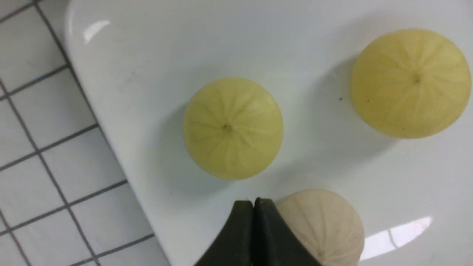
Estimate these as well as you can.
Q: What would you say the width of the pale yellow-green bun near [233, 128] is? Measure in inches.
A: 2.1in.
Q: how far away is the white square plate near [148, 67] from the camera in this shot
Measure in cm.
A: 20.0cm.
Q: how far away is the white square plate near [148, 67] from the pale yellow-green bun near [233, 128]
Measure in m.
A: 0.073m.
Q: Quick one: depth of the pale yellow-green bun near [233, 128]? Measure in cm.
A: 16.3cm.
